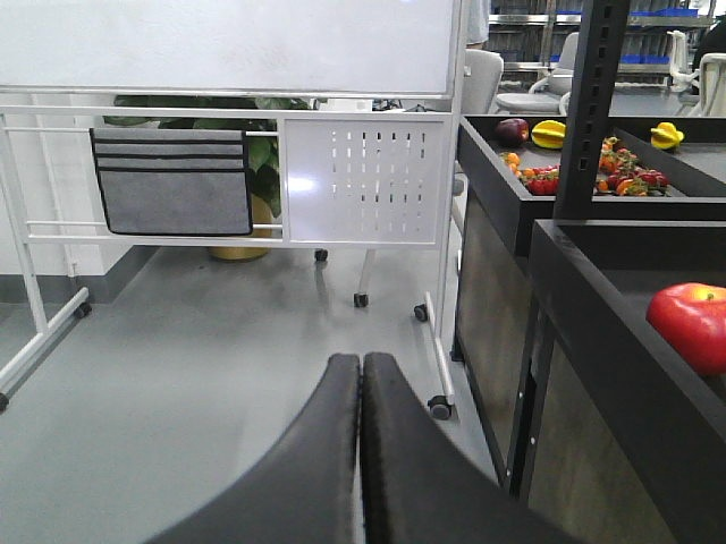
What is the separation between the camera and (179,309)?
6.774 feet

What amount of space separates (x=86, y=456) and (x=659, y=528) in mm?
1270

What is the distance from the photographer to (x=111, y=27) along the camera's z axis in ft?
4.55

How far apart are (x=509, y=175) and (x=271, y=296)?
131.7 cm

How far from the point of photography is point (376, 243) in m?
1.60

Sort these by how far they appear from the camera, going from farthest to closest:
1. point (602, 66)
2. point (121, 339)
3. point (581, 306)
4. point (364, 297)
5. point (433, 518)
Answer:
1. point (364, 297)
2. point (121, 339)
3. point (602, 66)
4. point (581, 306)
5. point (433, 518)

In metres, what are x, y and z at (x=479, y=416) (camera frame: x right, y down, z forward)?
(0.319, 0.442, 1.530)

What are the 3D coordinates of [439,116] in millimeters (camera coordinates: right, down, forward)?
(201, -356, 1450)

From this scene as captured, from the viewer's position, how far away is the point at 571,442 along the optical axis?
2.924 feet

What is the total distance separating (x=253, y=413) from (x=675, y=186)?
117.7 centimetres

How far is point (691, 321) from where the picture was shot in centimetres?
57.6

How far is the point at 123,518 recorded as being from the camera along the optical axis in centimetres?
122.4

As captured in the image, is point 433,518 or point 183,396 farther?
point 183,396

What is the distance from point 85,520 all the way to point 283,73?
112.5 cm

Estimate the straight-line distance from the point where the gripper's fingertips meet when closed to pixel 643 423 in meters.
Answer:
0.48

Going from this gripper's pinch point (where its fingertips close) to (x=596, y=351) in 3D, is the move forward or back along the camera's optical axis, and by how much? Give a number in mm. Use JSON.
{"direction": "forward", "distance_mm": 489}

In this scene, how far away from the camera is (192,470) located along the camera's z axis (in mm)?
1352

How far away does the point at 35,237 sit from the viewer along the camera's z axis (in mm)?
1633

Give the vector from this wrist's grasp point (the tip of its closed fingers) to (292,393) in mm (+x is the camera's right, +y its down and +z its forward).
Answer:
(-200, 374, 1502)

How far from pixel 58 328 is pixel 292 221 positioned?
0.90 metres

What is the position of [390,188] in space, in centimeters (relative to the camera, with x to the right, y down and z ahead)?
(8.0, -18.0, 154.1)

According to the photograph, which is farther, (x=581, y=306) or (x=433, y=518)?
(x=581, y=306)

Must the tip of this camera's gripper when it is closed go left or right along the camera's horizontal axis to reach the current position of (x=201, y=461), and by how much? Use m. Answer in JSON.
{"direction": "left", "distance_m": 0.390}

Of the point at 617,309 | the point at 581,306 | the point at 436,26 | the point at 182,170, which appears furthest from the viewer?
the point at 182,170

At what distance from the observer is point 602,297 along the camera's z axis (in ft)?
1.94

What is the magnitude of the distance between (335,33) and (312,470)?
56.54 inches

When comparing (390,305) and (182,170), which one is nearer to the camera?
(182,170)
